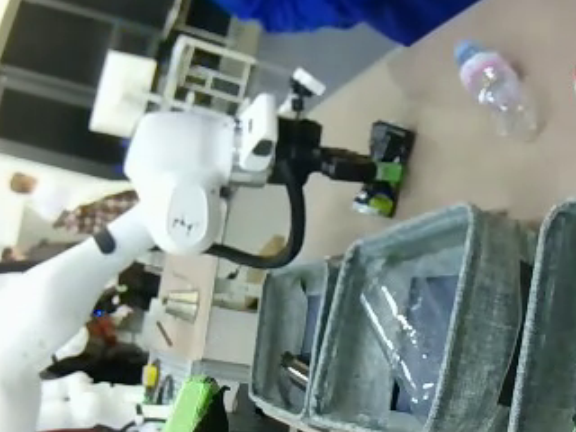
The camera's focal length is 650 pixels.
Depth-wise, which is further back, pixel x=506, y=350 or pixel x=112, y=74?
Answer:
Pixel x=112, y=74
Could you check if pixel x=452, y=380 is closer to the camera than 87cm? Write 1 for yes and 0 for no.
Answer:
1
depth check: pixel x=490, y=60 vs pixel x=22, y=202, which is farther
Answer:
Pixel x=22, y=202
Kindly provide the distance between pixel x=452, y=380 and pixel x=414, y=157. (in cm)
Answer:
42.0cm
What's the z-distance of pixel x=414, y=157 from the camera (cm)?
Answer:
86.4cm
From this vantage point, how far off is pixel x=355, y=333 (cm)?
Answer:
79.4cm
